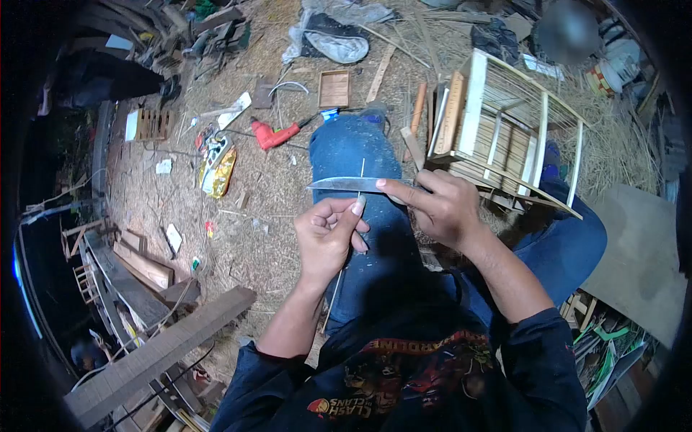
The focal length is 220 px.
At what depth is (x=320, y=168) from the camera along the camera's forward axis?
0.31 m

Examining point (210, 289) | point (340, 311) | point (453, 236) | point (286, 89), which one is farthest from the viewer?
point (210, 289)

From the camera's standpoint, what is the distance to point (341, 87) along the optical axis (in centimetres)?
74.0

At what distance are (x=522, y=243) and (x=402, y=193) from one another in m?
0.36

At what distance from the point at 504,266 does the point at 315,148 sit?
33.0 centimetres

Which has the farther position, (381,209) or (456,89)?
(456,89)

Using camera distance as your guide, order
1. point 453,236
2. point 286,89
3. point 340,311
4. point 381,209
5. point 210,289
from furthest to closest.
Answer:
1. point 210,289
2. point 286,89
3. point 340,311
4. point 381,209
5. point 453,236

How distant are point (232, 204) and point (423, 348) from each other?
992 mm

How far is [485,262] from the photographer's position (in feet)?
0.87

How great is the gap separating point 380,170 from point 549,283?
0.40 metres

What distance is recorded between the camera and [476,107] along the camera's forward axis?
0.28 metres

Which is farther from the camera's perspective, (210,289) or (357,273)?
(210,289)

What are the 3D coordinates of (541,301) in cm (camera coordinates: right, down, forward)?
(29.2, 12.4, 23.6)

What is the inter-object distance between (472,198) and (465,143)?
3.94 inches

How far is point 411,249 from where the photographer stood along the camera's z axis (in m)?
0.40

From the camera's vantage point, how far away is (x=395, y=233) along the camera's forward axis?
1.145ft

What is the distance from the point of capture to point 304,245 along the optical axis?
273mm

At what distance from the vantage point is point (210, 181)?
950 millimetres

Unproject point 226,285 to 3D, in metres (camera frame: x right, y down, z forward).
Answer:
(-0.682, 0.335, 1.011)

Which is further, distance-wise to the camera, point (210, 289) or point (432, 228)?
point (210, 289)

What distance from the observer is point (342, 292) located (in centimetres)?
38.4

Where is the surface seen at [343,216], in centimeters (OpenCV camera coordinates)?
(-1.4, -0.7, 28.7)

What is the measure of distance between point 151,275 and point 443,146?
1894mm
